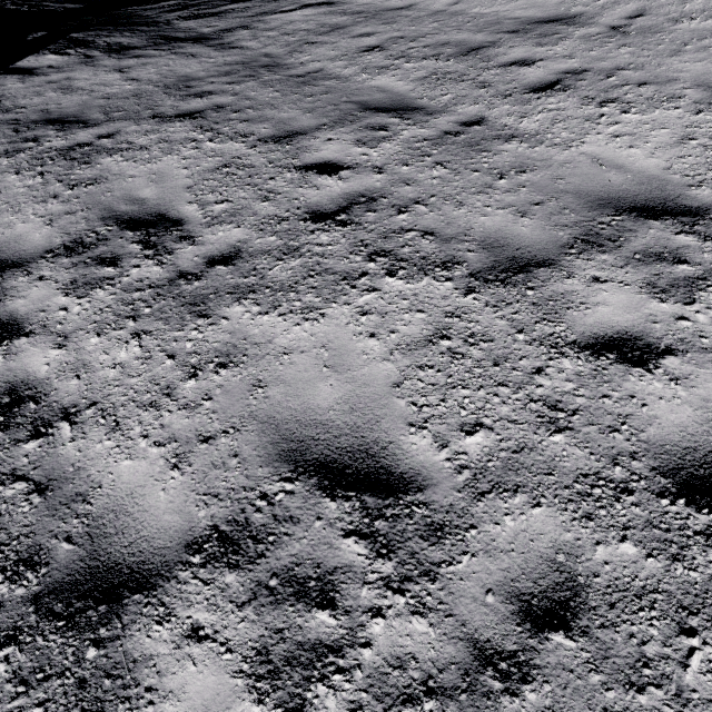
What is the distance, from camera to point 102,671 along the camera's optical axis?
2.10m

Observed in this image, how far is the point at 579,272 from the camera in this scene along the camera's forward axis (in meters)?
3.34

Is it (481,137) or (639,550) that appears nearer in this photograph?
(639,550)

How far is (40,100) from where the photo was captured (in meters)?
7.28

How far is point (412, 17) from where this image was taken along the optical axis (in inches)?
330

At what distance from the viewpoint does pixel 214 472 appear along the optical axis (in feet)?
8.79

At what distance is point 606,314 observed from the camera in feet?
10.1

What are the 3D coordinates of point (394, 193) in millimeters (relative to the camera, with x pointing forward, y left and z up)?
(4391, -473, 2010)

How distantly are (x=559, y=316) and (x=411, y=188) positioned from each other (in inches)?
95.3

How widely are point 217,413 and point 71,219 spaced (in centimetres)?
384

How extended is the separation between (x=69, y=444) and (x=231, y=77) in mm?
8027

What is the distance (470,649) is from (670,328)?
2.86 meters

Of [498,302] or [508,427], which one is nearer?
[508,427]

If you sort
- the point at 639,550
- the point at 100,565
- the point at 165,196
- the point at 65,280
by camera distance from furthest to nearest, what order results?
the point at 165,196 > the point at 65,280 > the point at 100,565 > the point at 639,550

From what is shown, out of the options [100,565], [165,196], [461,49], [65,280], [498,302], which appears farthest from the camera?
[461,49]

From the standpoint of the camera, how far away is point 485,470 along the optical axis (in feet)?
8.19

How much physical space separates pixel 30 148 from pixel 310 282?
601 cm

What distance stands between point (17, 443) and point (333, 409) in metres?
2.64

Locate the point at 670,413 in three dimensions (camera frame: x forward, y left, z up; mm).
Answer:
(2555, -2255, -411)

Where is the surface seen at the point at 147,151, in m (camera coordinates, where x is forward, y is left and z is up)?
(5.50, 3.22, 3.16)

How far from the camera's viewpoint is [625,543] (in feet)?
7.09

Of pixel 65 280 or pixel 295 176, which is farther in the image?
pixel 295 176

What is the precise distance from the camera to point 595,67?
545cm
